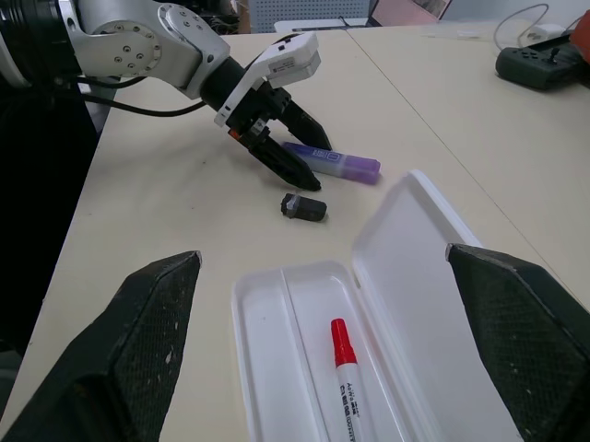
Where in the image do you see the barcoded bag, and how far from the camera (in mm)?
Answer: I can't spot any barcoded bag.
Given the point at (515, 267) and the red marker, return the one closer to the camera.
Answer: The nearer one is the point at (515, 267).
